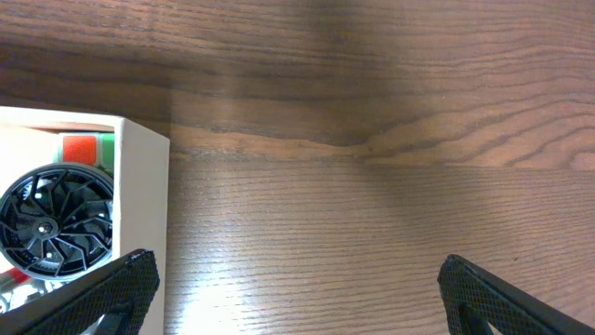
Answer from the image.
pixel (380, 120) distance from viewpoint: 25.3 cm
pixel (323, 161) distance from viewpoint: 24.2 cm
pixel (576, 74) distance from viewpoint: 30.1 cm
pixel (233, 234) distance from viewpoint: 22.6 cm
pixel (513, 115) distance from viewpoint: 28.3 cm
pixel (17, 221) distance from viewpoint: 12.6 cm
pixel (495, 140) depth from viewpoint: 27.8 cm
